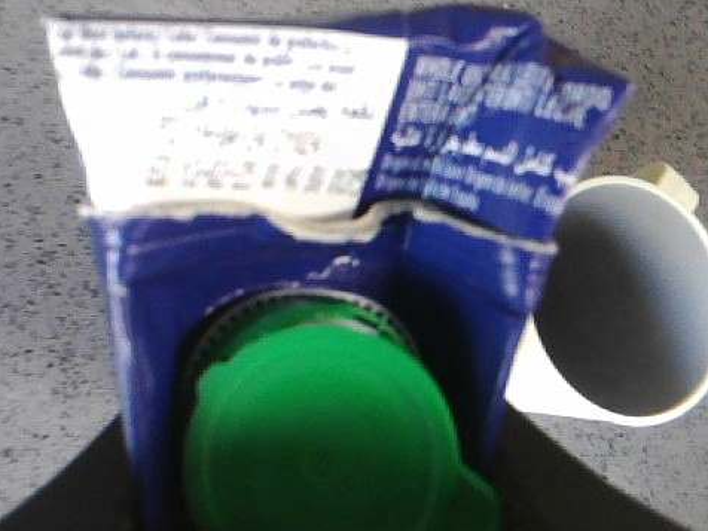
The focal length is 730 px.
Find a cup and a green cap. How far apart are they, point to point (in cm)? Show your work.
Cup: pixel (634, 304), depth: about 28.6 cm
Green cap: pixel (330, 466), depth: about 7.7 cm
Offset across the image: about 11.9 cm
Depth offset = 28.6 - 7.7 = 20.9 cm
Distance = sqrt(offset across the image^2 + depth offset^2) = sqrt(11.9^2 + 20.9^2) = 24.1 cm
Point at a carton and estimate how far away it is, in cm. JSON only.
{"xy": [299, 133], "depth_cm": 7.5}
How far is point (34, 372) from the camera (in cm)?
28.6
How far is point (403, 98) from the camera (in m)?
0.076
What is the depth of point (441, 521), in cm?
7.9
